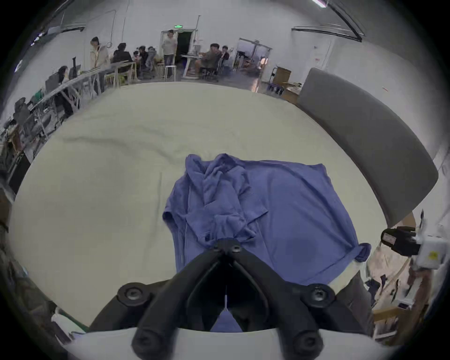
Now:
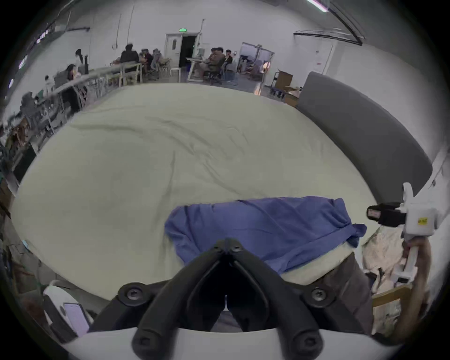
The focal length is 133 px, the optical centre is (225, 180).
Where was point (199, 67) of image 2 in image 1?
[195, 64]
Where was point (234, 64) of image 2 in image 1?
[231, 60]
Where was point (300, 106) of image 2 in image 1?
[300, 103]
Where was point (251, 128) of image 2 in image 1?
[250, 133]
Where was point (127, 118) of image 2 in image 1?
[112, 127]
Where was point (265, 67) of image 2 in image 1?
[262, 63]
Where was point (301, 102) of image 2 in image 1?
[301, 100]
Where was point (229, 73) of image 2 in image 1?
[226, 69]
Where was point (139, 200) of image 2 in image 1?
[123, 236]
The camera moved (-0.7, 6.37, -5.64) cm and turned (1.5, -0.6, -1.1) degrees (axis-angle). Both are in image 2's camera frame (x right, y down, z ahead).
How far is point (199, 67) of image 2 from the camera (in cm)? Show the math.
In image 1: (195, 64)
Lens distortion: too large to triangulate
Estimated depth ≈ 296.4 cm
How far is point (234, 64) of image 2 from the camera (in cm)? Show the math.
In image 1: (231, 60)
Lens distortion: too large to triangulate
Estimated depth ≈ 450.0 cm
